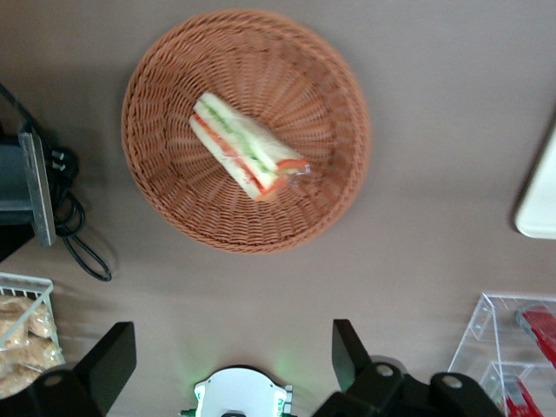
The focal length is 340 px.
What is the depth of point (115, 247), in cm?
54.3
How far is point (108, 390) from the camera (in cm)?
12.0
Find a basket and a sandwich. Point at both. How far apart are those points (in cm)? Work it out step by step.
Basket: pixel (165, 200), depth: about 44.8 cm
Sandwich: pixel (248, 148), depth: about 35.4 cm
Offset across the image: about 12.9 cm
Depth offset = 44.8 - 35.4 = 9.4 cm
Distance = sqrt(offset across the image^2 + depth offset^2) = sqrt(12.9^2 + 9.4^2) = 16.0 cm
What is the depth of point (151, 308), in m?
0.604
